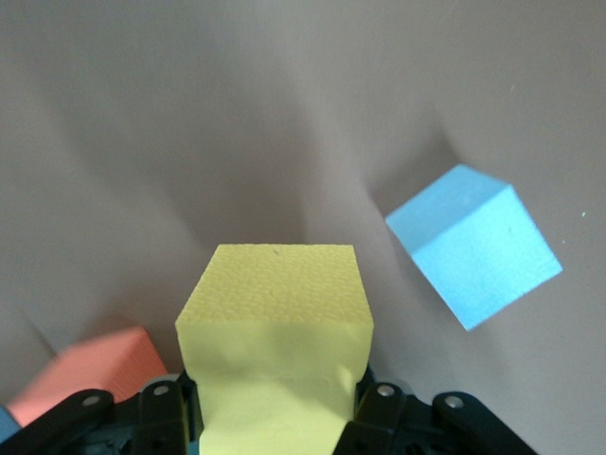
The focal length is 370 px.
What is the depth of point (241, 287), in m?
0.130
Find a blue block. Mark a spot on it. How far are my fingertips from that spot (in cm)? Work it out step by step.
Where the fingertips would meet: at (282, 370), depth ≈ 16.4 cm
Blue block: at (472, 237), depth ≈ 18.4 cm
Ahead = object depth - fingertip depth = 18.4 - 16.4 = 2.0 cm
Right of the fingertips ≈ 9.4 cm
Down from the fingertips ≈ -5.9 cm
Distance = √(ahead² + right² + down²) = √(2.0² + 9.4² + (-5.9)²) = 11.3 cm
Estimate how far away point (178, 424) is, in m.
0.091
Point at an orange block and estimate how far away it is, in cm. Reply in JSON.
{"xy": [116, 362], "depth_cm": 23.4}
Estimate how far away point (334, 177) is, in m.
0.236
